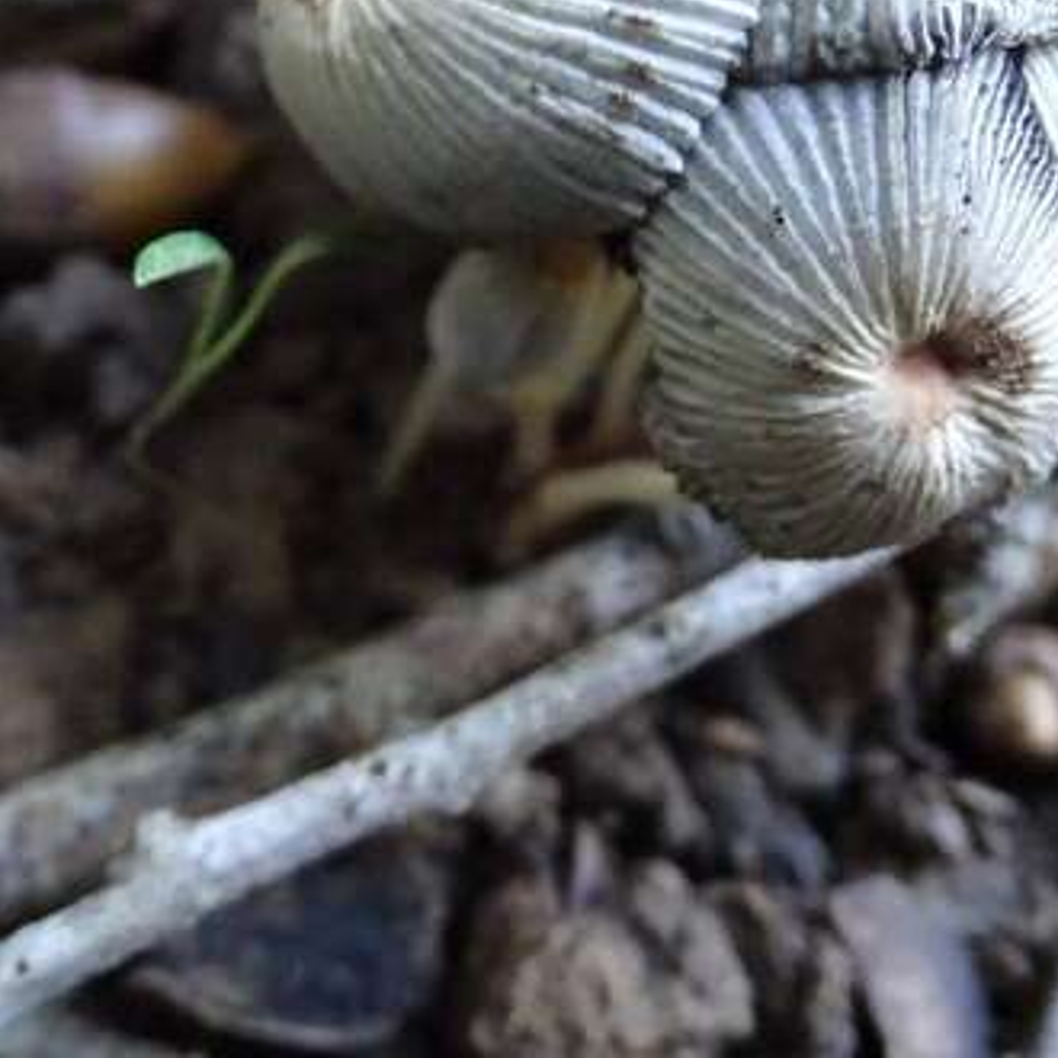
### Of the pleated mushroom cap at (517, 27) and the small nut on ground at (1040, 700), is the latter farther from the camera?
yes

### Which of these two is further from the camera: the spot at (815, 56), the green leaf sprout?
green leaf sprout

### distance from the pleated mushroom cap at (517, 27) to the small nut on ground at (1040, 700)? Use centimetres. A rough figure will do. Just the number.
5

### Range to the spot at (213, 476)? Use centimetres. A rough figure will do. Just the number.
17

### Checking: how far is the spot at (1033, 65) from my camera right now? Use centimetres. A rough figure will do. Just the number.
14

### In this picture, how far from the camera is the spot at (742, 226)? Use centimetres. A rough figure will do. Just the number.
13

